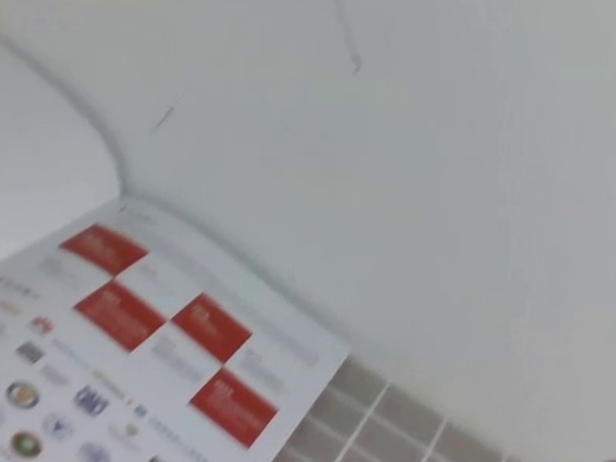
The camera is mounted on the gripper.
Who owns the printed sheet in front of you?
I can't tell from the photo.

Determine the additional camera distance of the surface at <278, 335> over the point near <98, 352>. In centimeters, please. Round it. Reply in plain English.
My estimate is 11 cm.

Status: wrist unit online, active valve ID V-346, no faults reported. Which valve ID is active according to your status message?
The active valve ID is V-346.

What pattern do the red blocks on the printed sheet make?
The red blocks are staggered in a checkerboard-like pattern with white spaces between them.

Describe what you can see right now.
A large, plain white surface with a couple of faint dark marks fills most of my view. At the lower left is a printed sheet with red blocks and many small logos, and next to it along the bottom is a grey tiled surface with pale lines.

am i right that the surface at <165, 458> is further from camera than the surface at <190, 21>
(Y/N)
N

